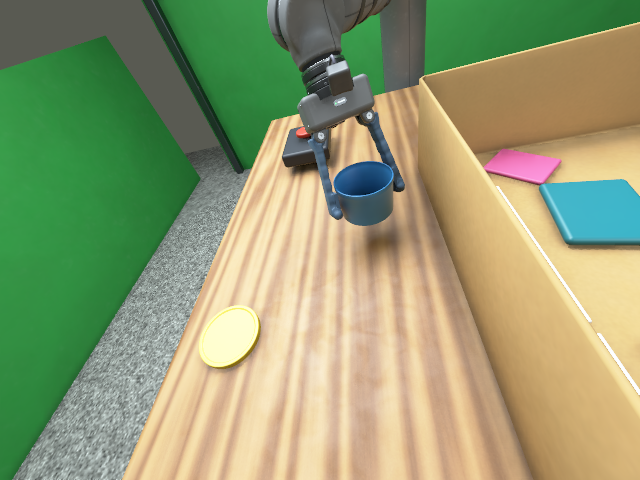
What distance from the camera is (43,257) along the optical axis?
1234 millimetres

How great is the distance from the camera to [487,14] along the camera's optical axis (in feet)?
5.024

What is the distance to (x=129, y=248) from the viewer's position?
5.463 ft

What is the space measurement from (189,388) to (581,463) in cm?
40.3

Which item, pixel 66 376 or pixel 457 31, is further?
pixel 457 31

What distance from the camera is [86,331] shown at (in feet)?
4.488

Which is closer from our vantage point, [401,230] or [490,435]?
[490,435]

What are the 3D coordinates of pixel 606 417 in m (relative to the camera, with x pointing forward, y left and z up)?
(0.138, -0.149, -0.092)

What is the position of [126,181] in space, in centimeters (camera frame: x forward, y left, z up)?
(170.6, 124.5, 37.6)

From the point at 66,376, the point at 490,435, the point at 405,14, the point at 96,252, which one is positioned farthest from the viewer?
the point at 96,252

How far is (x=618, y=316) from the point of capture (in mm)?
295

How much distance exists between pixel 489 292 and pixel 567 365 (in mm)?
111

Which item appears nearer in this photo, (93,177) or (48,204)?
(48,204)

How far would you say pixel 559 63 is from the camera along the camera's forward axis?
42.7 centimetres

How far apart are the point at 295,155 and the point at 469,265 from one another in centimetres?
47.5

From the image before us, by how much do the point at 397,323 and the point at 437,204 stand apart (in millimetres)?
209

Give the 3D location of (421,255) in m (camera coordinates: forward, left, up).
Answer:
(0.422, -0.161, -0.025)

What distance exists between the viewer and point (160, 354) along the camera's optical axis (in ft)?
4.165

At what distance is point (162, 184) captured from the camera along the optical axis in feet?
6.558

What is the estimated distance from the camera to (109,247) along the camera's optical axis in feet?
5.060

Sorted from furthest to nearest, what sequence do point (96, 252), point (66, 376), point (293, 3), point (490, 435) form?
point (96, 252) → point (66, 376) → point (293, 3) → point (490, 435)

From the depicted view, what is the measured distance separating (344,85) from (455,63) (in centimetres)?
192.6

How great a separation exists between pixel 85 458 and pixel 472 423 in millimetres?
1469
